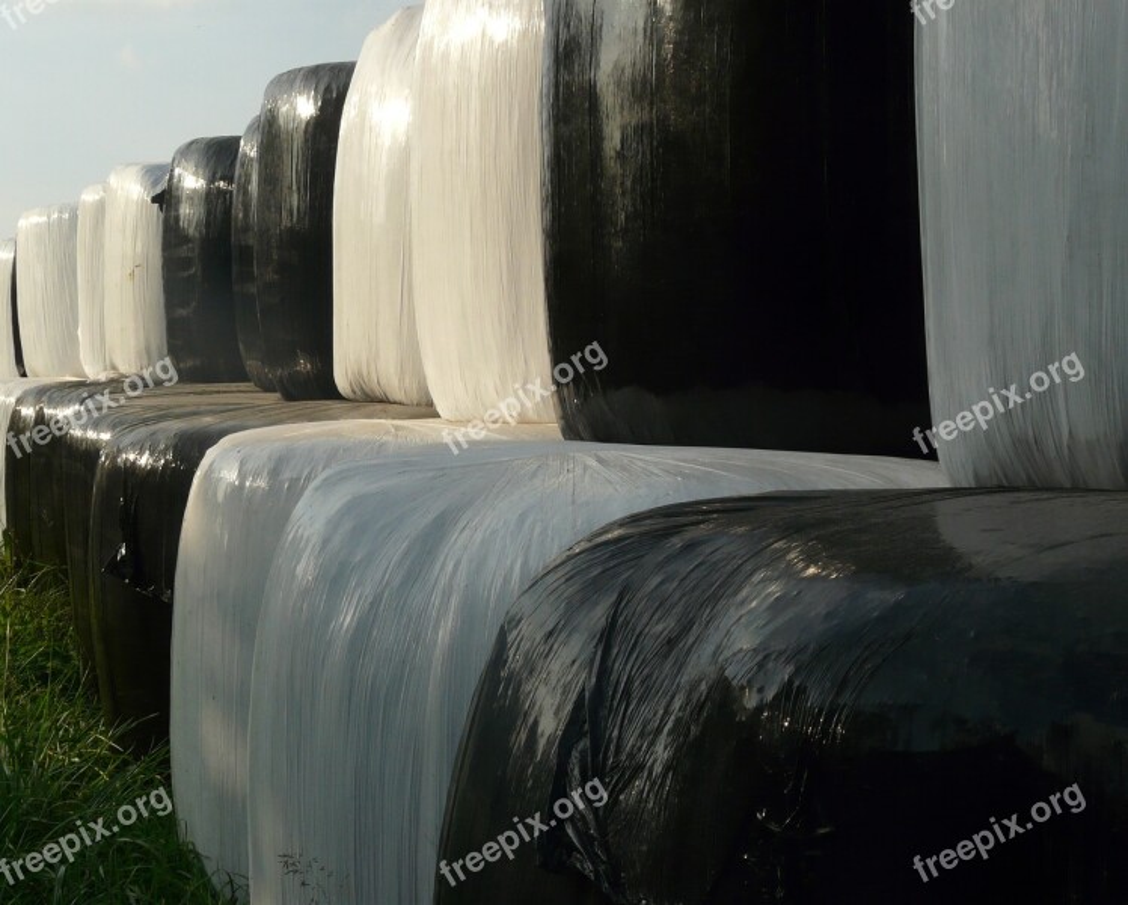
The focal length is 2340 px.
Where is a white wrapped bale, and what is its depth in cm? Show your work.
Location: (430, 631)
Opposite edges: (249, 800), (714, 450)
Size in pixels = sqrt((714 - 249)**2 + (800 - 450)**2) = 582 px
Physical size ~ 120.0 cm
Depth = focal length * physical size / size in pixels = 2340 * 120.0 / 582 = 482.5 cm
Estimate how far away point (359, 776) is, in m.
4.826
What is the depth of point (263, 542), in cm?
604.4
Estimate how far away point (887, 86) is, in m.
5.119
